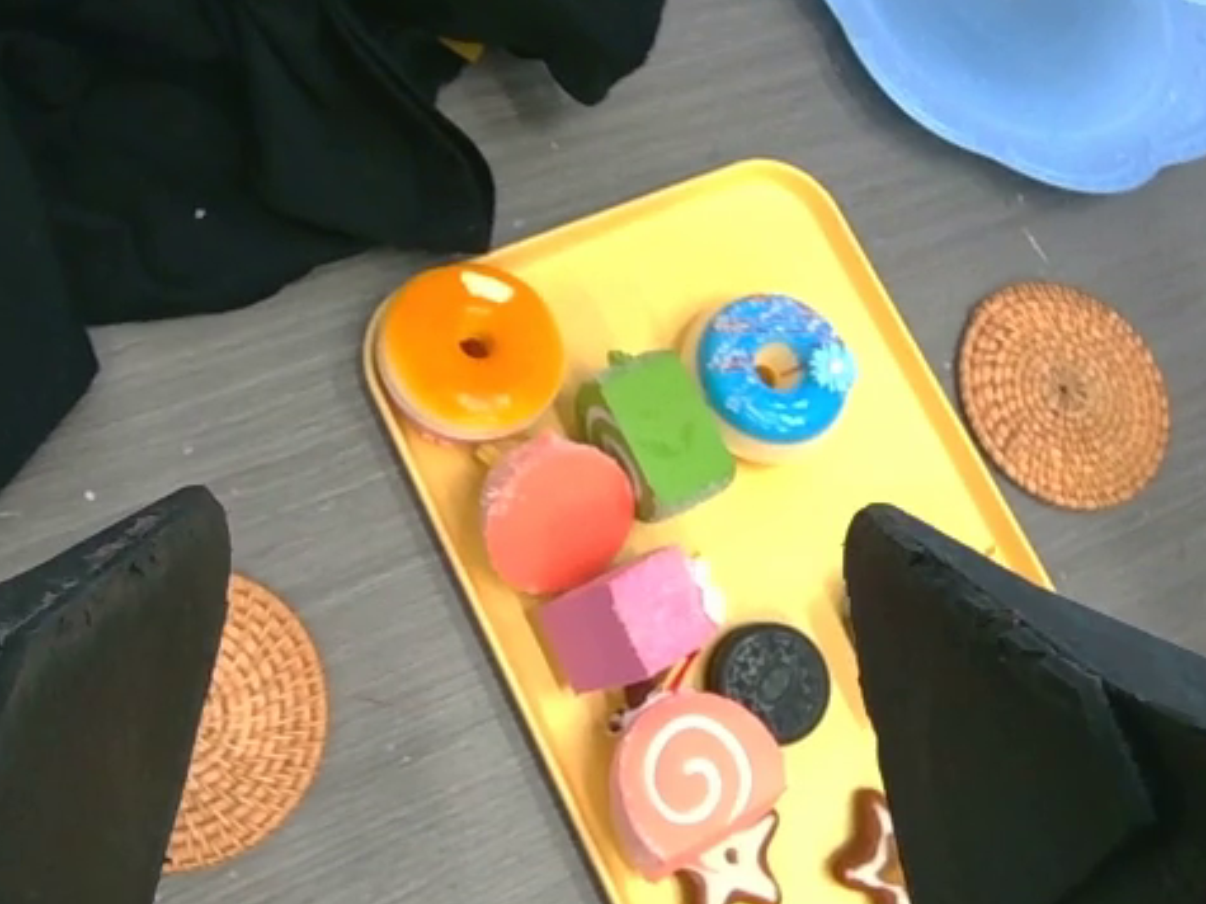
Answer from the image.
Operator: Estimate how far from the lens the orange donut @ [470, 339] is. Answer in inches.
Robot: about 16.0 in
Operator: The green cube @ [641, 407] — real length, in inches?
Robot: about 2.4 in
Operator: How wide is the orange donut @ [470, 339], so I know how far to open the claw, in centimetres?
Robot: about 6.8 cm
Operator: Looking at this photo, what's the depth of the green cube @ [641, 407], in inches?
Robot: about 15.3 in
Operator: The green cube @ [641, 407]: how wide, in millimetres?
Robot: about 39 mm
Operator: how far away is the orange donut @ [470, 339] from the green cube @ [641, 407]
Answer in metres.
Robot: about 0.069 m
